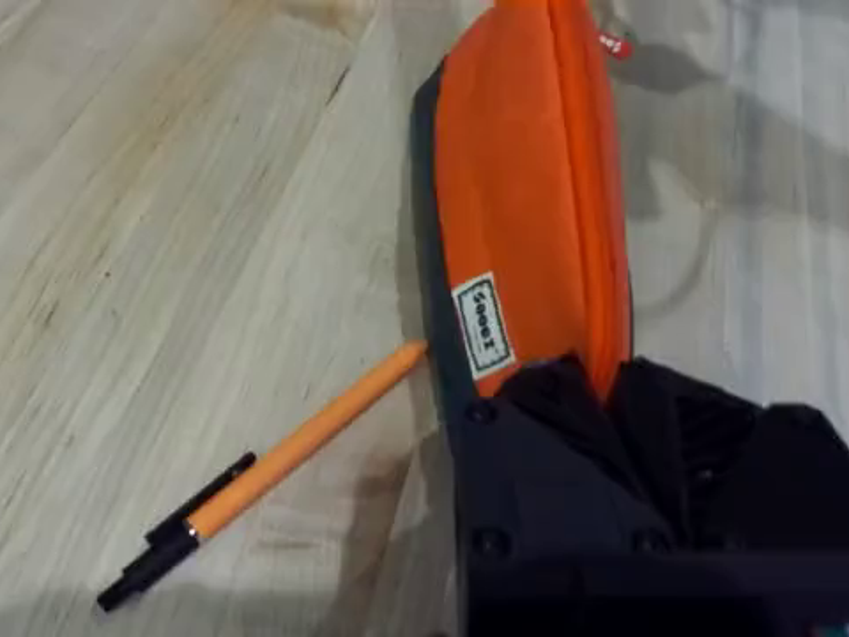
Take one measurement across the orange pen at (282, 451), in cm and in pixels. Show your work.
Actual size ≈ 14.3 cm
Edge pixels: (97, 602), (420, 340)
Size in the image = √((420 - 97)² + (602 - 340)²) = 416 px
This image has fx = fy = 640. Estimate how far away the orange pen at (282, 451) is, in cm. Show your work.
Distance from the camera = focal length × actual size / size in the image = 640 × 14.3 / 416 = 22.0 cm
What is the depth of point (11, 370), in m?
0.227
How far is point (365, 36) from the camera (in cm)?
34.9
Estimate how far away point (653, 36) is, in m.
0.425
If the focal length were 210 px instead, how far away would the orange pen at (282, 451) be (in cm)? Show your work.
Distance from the camera = focal length × actual size / size in the image = 210 × 14.3 / 416 = 7.2 cm
